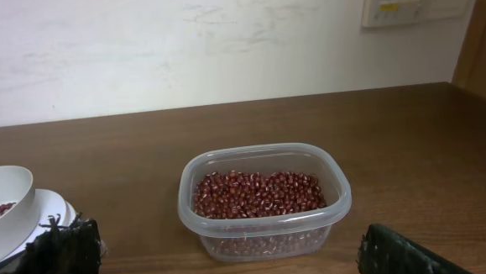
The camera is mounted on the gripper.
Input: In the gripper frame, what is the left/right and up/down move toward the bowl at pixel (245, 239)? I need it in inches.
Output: 0.4 to the right, 4.4 down
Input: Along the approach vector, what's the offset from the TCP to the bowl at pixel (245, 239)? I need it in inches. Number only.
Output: 4.3
